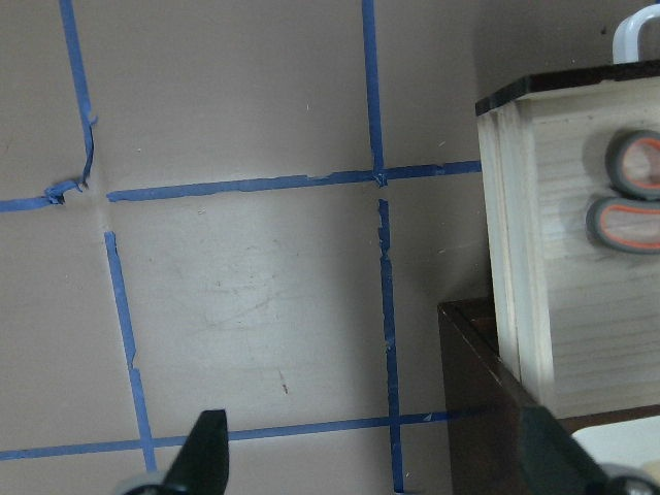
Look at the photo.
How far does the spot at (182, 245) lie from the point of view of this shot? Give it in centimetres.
The spot at (182, 245) is at a depth of 42.4 cm.

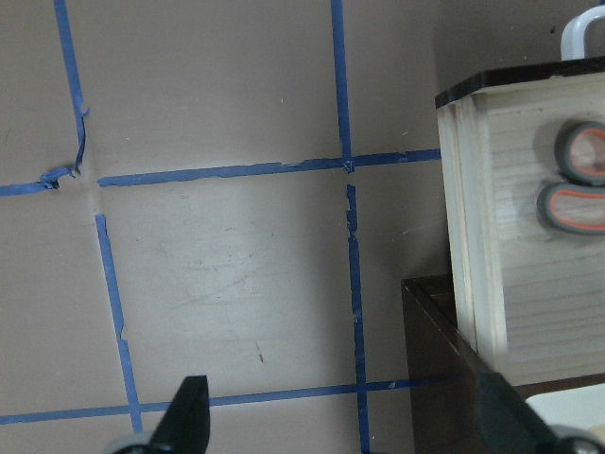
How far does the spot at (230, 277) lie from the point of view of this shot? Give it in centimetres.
The spot at (230, 277) is at a depth of 43.6 cm.

